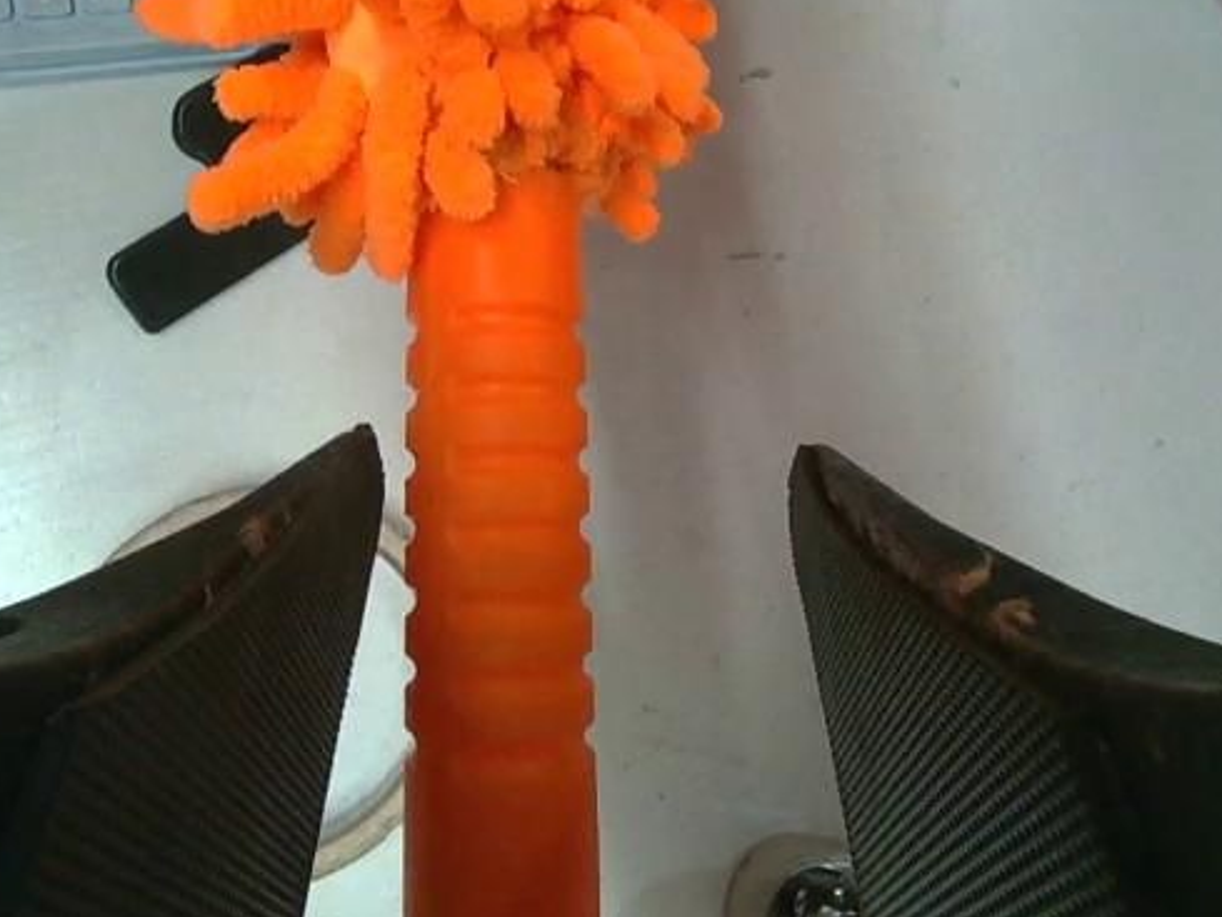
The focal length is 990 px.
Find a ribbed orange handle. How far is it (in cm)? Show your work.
Location: (503, 825)
Endpoints: (411, 552), (588, 552)
Apparent size = 588 - 411 = 177 px
Actual size: about 2.2 cm
Distance from the camera = focal length * actual size / apparent size = 990 * 2.2 / 177 = 12.3 cm
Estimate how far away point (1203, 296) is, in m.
0.34
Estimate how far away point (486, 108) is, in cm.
11.7
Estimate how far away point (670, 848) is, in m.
0.26
